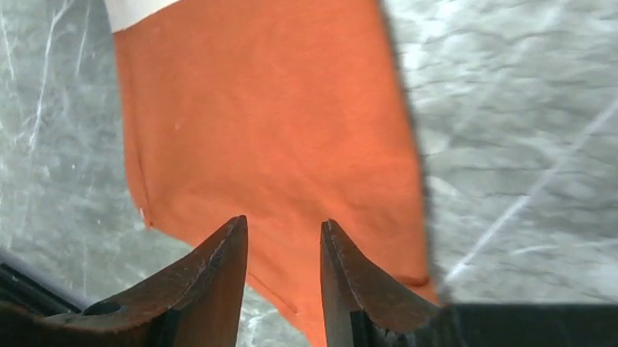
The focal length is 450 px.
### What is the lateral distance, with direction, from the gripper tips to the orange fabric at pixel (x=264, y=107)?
Left: 0.5 inches.

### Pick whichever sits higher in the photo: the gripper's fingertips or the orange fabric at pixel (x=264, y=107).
The orange fabric at pixel (x=264, y=107).

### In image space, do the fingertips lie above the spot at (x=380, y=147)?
No.

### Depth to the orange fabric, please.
About 9.2 inches.

